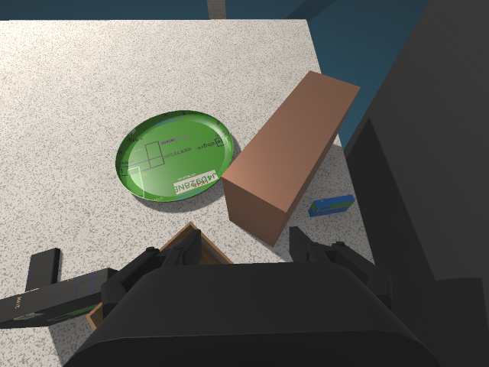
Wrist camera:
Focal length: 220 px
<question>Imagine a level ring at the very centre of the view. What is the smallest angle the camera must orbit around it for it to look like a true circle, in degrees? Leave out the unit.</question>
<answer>31</answer>
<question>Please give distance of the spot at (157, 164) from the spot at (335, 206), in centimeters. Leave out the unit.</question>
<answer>26.7</answer>
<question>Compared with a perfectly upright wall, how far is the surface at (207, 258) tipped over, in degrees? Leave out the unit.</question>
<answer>90</answer>
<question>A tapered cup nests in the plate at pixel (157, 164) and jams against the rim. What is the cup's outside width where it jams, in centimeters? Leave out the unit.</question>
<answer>18.1</answer>
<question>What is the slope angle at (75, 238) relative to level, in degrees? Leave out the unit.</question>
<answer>0</answer>
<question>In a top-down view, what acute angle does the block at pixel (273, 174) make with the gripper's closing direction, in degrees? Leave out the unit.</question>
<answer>55</answer>
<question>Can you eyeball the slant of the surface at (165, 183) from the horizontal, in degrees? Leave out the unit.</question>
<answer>0</answer>
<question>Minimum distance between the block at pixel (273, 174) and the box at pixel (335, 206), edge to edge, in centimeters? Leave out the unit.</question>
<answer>1.6</answer>
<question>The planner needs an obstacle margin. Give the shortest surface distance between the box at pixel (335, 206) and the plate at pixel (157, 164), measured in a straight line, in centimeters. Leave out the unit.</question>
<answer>12.9</answer>
